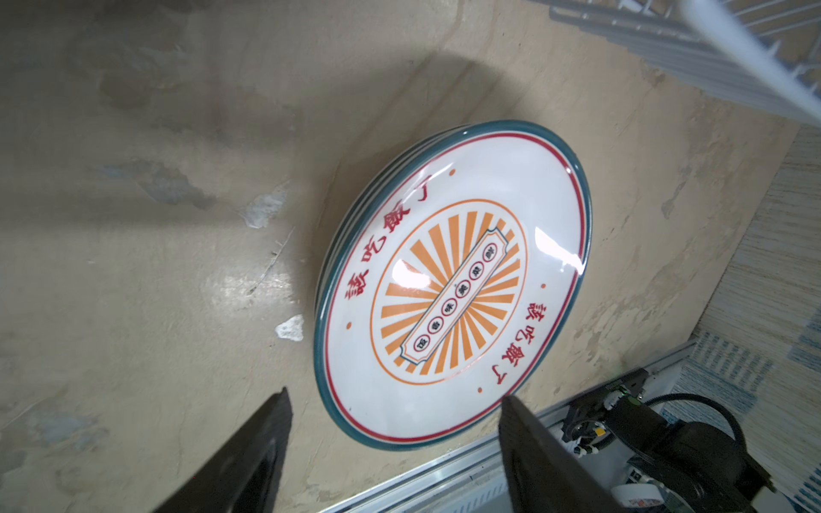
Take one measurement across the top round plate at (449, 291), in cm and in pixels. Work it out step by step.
Physical size ≈ 19.6 cm
Opposite edges: (341, 427), (563, 142)
Apparent size = sqrt((563 - 341)^2 + (427 - 142)^2) = 361 px
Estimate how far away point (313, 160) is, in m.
0.14
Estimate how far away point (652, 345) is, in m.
0.47
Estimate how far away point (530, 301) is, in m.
0.22
